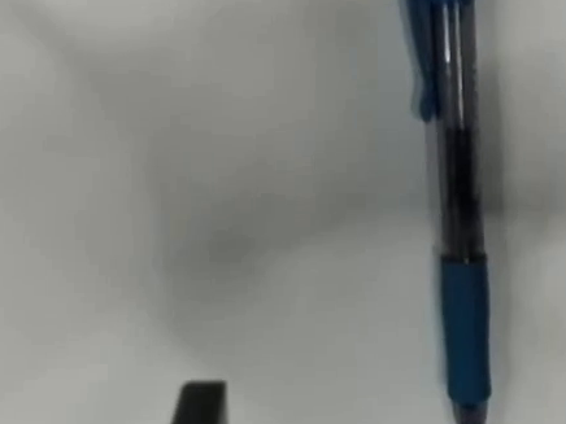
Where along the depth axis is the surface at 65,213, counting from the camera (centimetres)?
23.6

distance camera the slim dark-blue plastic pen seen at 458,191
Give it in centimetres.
22.9

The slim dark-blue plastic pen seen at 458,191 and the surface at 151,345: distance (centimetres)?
8.7

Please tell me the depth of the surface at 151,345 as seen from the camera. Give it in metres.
0.244

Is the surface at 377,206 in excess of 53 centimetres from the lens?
no

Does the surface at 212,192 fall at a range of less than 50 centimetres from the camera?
yes

